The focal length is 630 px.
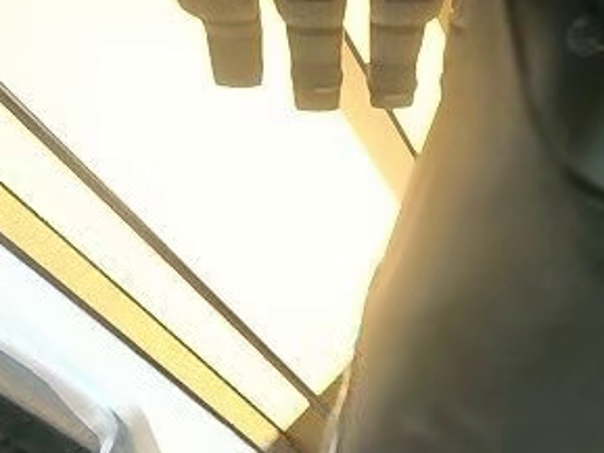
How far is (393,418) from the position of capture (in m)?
0.080

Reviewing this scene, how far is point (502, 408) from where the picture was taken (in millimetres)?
71

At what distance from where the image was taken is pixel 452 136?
5.9 cm

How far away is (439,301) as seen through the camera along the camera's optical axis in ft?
0.221

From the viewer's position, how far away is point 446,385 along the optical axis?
0.072m

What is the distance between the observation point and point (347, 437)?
9.1cm

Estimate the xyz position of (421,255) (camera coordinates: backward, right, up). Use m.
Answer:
(-0.067, 0.013, -0.003)

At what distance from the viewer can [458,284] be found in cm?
6.4

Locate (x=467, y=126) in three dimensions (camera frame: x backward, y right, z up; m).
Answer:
(-0.057, 0.015, 0.009)

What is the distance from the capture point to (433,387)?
7.4 cm

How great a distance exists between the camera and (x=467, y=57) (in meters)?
0.057

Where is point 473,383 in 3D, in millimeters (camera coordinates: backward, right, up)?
(-70, 19, -17)
